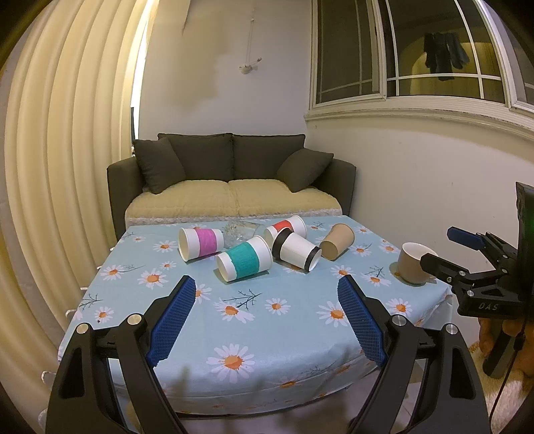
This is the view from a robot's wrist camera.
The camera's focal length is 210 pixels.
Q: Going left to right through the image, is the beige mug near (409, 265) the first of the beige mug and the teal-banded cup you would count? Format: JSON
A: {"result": "no"}
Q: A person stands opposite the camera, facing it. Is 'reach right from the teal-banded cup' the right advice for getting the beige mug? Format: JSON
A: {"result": "no"}
